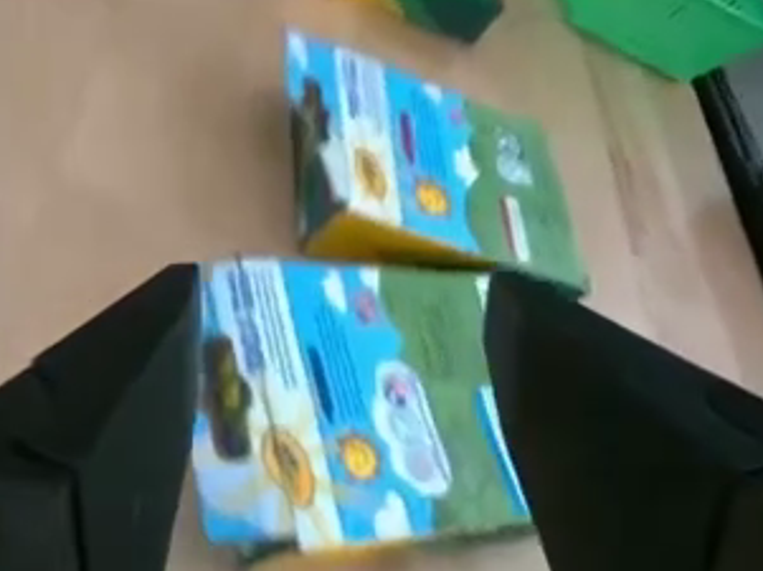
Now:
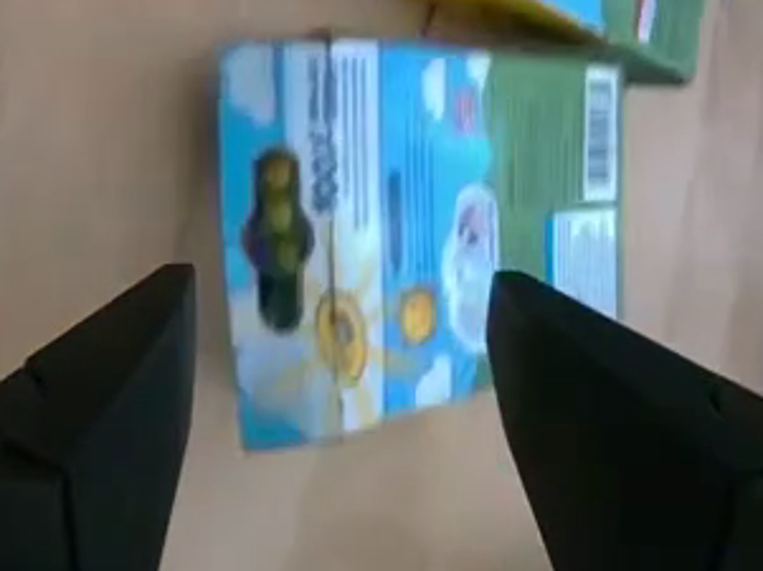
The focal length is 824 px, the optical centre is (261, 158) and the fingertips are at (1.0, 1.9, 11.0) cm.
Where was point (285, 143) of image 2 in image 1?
[219, 329]
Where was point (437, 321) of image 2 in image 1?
[380, 464]
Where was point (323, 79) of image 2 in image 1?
[239, 283]
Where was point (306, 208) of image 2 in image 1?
[241, 371]
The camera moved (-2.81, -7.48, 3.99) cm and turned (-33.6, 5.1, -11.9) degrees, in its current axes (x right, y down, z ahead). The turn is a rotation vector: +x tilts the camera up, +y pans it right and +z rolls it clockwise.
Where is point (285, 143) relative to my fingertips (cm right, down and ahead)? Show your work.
Match in image 1: (219, 329)
Lens distortion: small
Corrected for the turn = (219, 329) rotated by (33.6, -5.1, 11.9) degrees = (156, -192)
Shift in y = -192 - 143 = -335 px
Pixels from centre = -192 - 158 = -350 px
Depth = (focal length × move down - pixels from centre × move ahead) / shift = (824 × (-7.48) - (-350) × 3.99) / (-335) = (-6163.52 - (-1396.5)) / (-335) = -4767.02 / (-335) = 14.2 cm
Right of the camera = (x - centre x) × depth / focal length = (285 - 261) × 14.2 / 824 = 0.4 cm
Down from the camera = (y - centre y) × depth / focal length = (143 - 158) × 14.2 / 824 = -0.3 cm
Offset = (right, down, depth) - fingertips = (0.4, -0.3, 14.2) - (1.0, 1.9, 11.0) = (-0.6, -2.2, 3.2) cm
Is that point where the fingertips would close? no
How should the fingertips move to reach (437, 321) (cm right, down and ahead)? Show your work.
Match in image 1: (380, 464)
Lens distortion: small
Corrected for the turn = (380, 464) rotated by (33.6, -5.1, 11.9) degrees = (288, -23)
Shift in y = -23 - 321 = -344 px
Pixels from centre = -23 - 158 = -181 px
Depth = (focal length × move down - pixels from centre × move ahead) / shift = (824 × (-7.48) - (-181) × 3.99) / (-344) = (-6163.52 - (-722.19)) / (-344) = -5441.33 / (-344) = 15.8 cm
Right of the camera = (x - centre x) × depth / focal length = (437 - 261) × 15.8 / 824 = 3.4 cm
Down from the camera = (y - centre y) × depth / focal length = (321 - 158) × 15.8 / 824 = 3.1 cm
Offset = (right, down, depth) - fingertips = (3.4, 3.1, 15.8) - (1.0, 1.9, 11.0) = (2.4, 1.2, 4.8) cm
Is that point where the fingertips would close? no
